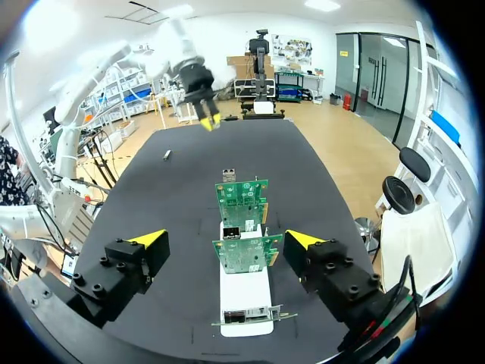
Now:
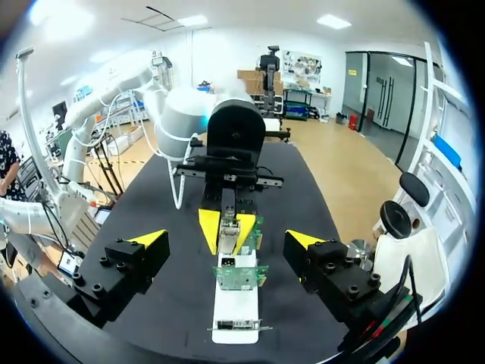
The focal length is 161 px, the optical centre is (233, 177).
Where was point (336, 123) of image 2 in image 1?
[330, 104]
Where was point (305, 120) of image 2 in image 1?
[299, 102]
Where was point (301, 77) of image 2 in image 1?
[292, 60]
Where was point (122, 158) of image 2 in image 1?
[116, 154]
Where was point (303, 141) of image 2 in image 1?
[298, 122]
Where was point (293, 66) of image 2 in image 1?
[283, 49]
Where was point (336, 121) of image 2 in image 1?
[330, 102]
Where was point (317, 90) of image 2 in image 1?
[309, 72]
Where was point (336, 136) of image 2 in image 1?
[330, 117]
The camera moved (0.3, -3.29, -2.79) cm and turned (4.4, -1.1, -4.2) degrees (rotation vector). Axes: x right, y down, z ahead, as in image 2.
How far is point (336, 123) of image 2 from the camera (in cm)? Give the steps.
Match in image 1: (330, 104)
Lens distortion: too large to triangulate
Depth by eye ≈ 340.2 cm
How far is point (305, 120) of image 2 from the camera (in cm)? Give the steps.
Match in image 1: (299, 102)
Lens distortion: too large to triangulate
Depth by eye ≈ 343.9 cm
